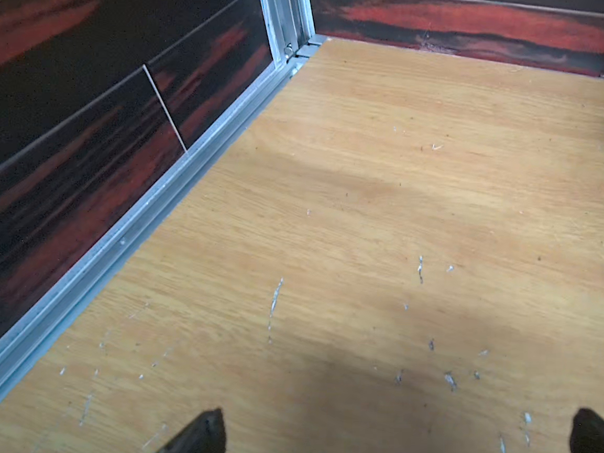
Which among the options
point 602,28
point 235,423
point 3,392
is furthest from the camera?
point 602,28

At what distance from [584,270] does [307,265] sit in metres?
0.165

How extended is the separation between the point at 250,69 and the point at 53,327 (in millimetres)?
291

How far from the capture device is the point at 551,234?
19.2 centimetres

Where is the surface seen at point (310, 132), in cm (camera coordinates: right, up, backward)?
(1.1, 7.6, -31.2)

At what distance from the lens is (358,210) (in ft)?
0.782

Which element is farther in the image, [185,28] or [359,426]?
[185,28]

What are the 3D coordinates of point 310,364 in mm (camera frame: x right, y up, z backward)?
(6, -66, -182)

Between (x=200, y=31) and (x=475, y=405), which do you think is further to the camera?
(x=200, y=31)

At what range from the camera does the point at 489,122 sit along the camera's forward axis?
0.901 ft

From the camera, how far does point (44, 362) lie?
0.227 metres

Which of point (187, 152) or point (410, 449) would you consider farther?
point (187, 152)

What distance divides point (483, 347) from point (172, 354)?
0.163 meters

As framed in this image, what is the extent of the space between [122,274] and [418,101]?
10.46 inches

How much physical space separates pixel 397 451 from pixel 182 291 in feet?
0.491

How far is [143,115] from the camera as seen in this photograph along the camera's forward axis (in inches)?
12.98

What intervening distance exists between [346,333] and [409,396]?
1.73 inches

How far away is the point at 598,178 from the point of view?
213mm

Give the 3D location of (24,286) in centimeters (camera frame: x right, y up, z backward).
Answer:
(-17.7, -3.7, -28.2)

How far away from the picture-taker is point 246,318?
0.687ft

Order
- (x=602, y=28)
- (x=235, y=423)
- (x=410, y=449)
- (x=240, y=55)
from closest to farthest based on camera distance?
(x=410, y=449)
(x=235, y=423)
(x=602, y=28)
(x=240, y=55)

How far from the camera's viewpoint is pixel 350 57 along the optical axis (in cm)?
39.1

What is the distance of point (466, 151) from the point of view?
25.7 cm
